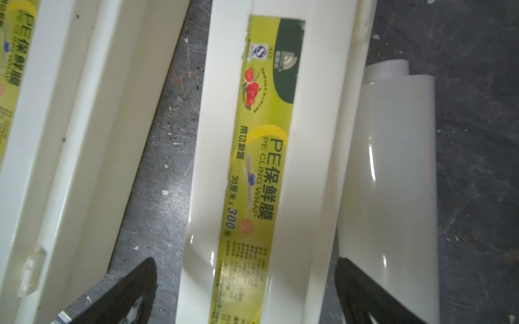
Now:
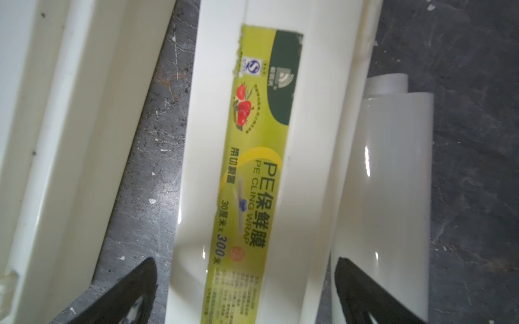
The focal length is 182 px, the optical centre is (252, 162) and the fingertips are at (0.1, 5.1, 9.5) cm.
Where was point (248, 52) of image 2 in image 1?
[255, 39]
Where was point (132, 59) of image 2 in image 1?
[149, 58]
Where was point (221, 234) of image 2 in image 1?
[232, 207]
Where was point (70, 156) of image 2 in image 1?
[94, 144]
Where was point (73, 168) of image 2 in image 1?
[96, 156]
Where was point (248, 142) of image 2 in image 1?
[256, 120]
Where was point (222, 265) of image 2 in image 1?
[233, 238]
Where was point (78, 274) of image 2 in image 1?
[95, 263]
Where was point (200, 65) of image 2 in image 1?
[212, 57]
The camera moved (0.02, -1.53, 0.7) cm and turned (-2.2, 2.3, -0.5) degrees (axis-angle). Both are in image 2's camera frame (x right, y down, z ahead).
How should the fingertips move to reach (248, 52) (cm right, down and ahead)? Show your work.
Same point in image 1: (255, 39)
Lens distortion: small, but non-square pixels can throw off triangulation
Estimated depth ≈ 8.5 cm
Right of the camera ≈ -0.2 cm
Down from the camera ≈ -4.8 cm
From the fingertips = (right, down, depth) − fingertips = (-0.2, -4.8, 8.5) − (0.1, 5.1, 9.5) = (-0.3, -9.9, -1.0) cm
If I closed now, would that point be between the fingertips? no
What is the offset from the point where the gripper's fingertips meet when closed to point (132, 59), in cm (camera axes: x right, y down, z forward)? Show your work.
Same point in image 1: (149, 58)
Lens distortion: small, but non-square pixels can throw off triangulation
Estimated depth ≈ 14.2 cm
Right of the camera ≈ -9.4 cm
Down from the camera ≈ -7.5 cm
From the fingertips = (right, down, depth) − fingertips = (-9.4, -7.5, 14.2) − (0.1, 5.1, 9.5) = (-9.5, -12.6, 4.7) cm
If I closed now, would that point be between the fingertips? no
